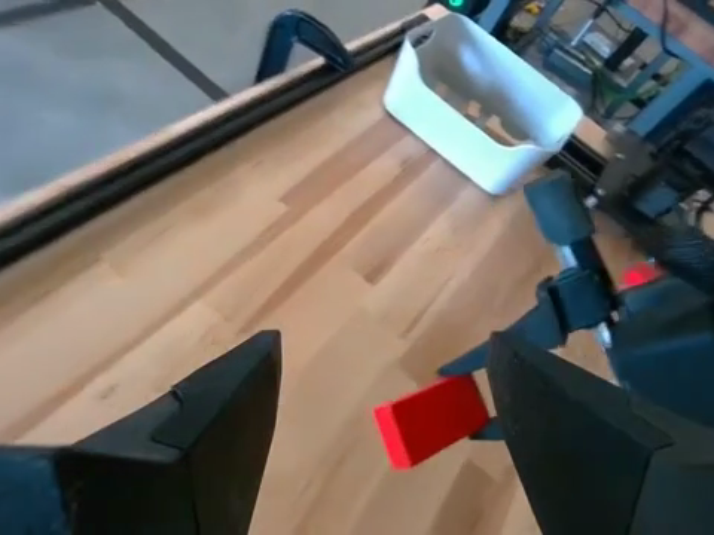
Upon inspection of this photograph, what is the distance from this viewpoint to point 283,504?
0.294 metres

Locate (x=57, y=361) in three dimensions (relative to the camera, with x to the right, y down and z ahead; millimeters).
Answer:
(-185, 58, 291)

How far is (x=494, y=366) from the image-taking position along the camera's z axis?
0.103 metres

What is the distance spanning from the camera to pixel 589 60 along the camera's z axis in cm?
256.1

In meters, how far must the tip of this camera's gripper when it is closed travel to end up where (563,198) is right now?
0.150

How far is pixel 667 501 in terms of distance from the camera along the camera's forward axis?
0.057 meters

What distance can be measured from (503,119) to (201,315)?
44.9 centimetres

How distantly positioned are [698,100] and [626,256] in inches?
45.22

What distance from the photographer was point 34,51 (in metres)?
1.603

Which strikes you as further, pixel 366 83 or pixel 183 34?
pixel 183 34

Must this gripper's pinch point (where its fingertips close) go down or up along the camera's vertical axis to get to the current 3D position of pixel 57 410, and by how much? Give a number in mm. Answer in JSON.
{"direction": "down", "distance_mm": 64}

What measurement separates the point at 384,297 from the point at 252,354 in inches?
12.73

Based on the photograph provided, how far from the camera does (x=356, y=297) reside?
399mm

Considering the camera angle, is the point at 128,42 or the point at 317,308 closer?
the point at 317,308

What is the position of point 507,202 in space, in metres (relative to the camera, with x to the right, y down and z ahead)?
(0.171, -0.073, 0.550)

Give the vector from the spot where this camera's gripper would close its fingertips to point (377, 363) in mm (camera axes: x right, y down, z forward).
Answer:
(7, 54, 264)

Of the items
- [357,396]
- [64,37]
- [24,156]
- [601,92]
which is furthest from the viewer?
[601,92]

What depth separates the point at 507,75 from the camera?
591 mm

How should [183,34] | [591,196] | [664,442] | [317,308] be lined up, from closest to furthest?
1. [664,442]
2. [317,308]
3. [591,196]
4. [183,34]

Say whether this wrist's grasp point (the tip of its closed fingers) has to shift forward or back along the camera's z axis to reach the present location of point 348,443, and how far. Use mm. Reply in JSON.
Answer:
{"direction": "forward", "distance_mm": 221}

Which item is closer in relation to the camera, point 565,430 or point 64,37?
point 565,430

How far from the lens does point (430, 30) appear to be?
566 millimetres

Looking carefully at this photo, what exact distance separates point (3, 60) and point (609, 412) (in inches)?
78.96

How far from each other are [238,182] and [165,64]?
1662 mm

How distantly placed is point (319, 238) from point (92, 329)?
18.9 cm

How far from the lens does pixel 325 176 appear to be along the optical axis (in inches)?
18.29

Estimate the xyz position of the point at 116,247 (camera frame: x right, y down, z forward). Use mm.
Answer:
(-175, -15, 346)
